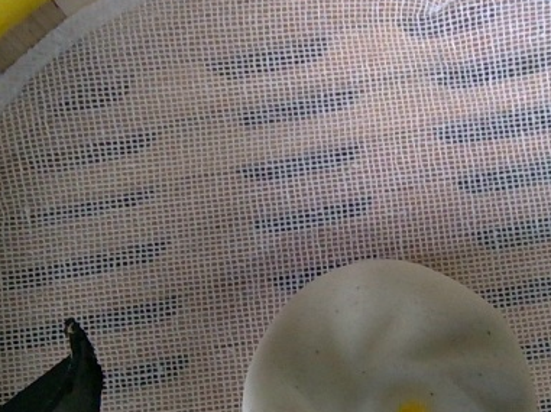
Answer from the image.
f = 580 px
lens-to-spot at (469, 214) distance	13.5 cm.
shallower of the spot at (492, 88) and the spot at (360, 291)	The spot at (360, 291).
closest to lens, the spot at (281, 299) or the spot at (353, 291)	The spot at (353, 291).
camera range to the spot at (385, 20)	14.1 cm.
